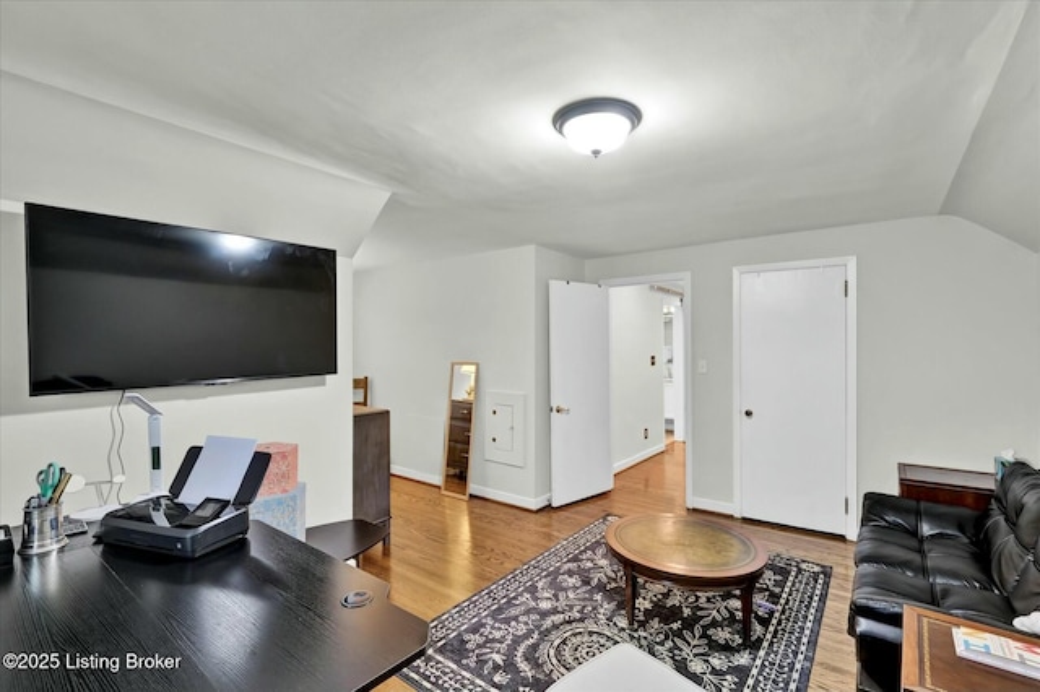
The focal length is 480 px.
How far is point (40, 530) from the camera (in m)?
1.239
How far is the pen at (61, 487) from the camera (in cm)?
130.6
